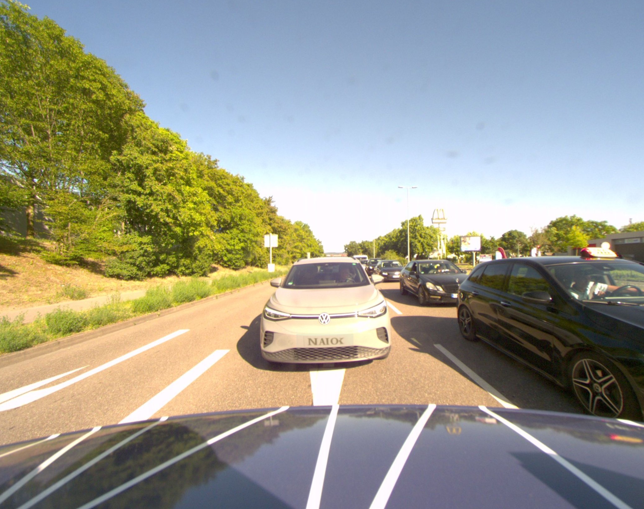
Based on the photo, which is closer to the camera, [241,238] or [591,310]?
[591,310]

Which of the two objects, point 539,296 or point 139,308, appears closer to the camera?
point 539,296

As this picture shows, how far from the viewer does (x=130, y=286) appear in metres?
14.7

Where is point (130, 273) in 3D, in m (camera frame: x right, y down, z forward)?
(-9.66, 0.96, 14.98)

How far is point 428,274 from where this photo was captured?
457 inches

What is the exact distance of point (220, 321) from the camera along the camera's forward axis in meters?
8.54

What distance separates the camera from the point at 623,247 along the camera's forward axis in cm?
3955

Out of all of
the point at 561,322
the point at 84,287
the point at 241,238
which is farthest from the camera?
the point at 241,238

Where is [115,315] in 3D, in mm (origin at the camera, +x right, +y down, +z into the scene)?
(-5316, 1582, 7624)

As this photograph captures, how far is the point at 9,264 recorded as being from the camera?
12.0 m

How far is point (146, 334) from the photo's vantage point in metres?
7.26

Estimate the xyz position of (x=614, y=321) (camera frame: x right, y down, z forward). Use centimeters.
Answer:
(287, 66, 263)

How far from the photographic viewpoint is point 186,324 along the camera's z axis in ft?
27.2

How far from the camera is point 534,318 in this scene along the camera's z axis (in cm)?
307

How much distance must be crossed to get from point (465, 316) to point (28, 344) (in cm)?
794

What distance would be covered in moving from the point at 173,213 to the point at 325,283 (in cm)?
1305

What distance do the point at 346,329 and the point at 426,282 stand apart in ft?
20.7

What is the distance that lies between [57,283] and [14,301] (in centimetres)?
263

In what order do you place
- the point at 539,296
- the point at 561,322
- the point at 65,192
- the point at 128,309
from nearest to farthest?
the point at 561,322
the point at 539,296
the point at 128,309
the point at 65,192

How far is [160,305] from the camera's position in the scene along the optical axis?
9.17m

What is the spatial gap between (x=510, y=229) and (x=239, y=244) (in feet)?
201

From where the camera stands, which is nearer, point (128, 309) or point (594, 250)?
point (128, 309)

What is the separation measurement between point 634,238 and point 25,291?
60847mm
